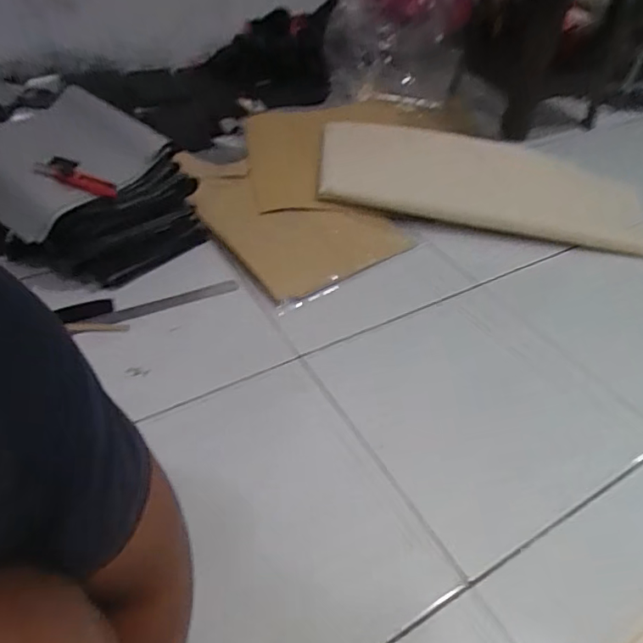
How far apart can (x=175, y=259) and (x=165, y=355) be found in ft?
0.729

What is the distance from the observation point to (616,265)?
1.033 metres

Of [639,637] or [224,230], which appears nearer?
[639,637]

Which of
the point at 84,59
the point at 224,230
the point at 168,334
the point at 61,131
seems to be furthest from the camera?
the point at 84,59

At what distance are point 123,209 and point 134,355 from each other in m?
0.261

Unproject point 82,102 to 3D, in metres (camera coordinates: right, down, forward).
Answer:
(-0.440, -0.404, 0.934)

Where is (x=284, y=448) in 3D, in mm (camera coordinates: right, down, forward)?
(-51, 176, 704)

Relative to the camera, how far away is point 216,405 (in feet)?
2.454

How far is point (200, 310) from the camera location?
88.9cm

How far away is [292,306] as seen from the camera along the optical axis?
2.905 ft

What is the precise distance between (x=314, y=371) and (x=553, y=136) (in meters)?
1.171

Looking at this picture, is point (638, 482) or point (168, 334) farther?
point (168, 334)

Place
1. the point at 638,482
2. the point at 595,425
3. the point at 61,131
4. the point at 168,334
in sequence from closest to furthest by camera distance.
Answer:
1. the point at 638,482
2. the point at 595,425
3. the point at 168,334
4. the point at 61,131

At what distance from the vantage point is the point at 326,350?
82.6 cm

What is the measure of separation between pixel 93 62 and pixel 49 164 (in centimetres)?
64.6

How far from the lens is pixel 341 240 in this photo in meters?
1.027

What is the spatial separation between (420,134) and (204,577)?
996 millimetres

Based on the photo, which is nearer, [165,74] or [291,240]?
[291,240]

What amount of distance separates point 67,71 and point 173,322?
0.937 metres

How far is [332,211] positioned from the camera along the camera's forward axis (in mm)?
1052

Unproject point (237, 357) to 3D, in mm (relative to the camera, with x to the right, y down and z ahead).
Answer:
(-135, 58, 816)

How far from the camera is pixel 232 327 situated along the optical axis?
870mm

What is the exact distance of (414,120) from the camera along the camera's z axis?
1365 mm
